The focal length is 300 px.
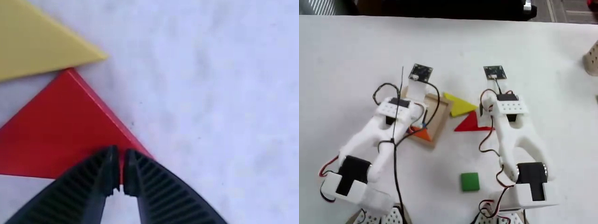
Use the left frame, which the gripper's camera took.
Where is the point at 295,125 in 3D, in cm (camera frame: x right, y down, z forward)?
(6.3, 0.6, 13.6)

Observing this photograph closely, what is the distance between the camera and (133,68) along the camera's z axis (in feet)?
0.422

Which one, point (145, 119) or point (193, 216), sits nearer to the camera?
point (193, 216)

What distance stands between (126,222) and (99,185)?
48mm

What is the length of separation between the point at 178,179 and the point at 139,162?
0.058ft

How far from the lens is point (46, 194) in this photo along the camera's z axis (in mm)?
99

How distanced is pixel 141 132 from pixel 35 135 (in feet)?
0.148

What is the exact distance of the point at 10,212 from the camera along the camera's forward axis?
146 millimetres

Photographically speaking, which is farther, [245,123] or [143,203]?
[245,123]

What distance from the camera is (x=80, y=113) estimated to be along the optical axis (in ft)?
0.410

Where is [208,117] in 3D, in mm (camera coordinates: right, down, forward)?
(26, 2, 134)

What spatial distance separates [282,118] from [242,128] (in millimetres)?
17

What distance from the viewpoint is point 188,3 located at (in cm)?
12.2

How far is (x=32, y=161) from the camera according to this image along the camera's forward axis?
0.418ft

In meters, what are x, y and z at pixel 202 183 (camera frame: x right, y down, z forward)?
(0.025, 0.034, 0.143)

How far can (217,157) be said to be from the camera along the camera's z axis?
0.139m

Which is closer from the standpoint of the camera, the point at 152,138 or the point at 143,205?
the point at 143,205

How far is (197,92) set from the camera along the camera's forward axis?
0.132 meters

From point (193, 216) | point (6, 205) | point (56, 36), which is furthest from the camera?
point (6, 205)

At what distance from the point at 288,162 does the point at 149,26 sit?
8.6 centimetres

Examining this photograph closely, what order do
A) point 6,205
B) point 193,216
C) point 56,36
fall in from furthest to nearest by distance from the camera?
point 6,205, point 56,36, point 193,216

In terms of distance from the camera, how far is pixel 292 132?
0.448ft

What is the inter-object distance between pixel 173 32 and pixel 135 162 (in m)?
0.055
